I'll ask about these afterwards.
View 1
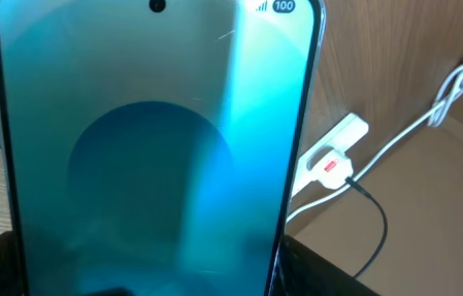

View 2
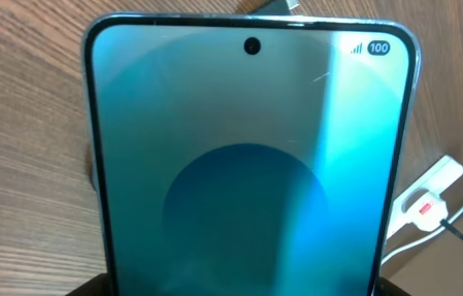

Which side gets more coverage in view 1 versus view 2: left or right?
right

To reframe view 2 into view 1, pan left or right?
right

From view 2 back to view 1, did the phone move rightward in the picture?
no

